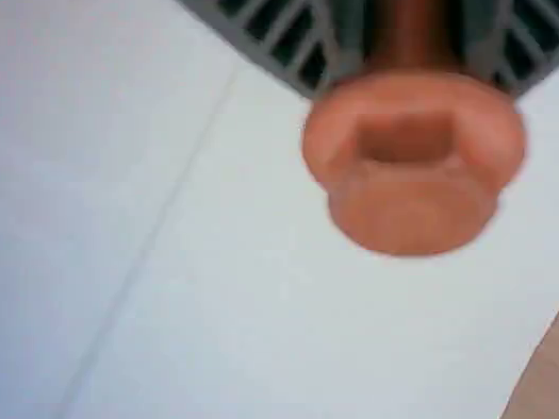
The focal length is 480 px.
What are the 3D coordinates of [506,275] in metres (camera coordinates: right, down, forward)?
(0.120, 0.035, 0.252)

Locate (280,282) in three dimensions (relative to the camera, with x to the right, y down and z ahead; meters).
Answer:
(0.001, 0.041, 0.266)

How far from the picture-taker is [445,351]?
0.812 ft

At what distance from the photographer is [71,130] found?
1.006 feet

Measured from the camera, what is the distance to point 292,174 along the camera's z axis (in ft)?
0.920

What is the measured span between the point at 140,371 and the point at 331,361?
0.105m

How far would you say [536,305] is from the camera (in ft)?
0.810

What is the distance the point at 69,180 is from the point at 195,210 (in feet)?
0.272

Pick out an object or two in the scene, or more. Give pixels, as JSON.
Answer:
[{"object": "held bolt", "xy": [413, 167]}]

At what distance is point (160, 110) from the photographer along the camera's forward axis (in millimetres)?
301

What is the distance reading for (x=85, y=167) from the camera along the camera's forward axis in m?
0.299

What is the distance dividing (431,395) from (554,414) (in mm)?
61

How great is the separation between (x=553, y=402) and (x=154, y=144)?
0.260 m

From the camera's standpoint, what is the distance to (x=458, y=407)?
24.1cm

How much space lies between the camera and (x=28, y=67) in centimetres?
32.2
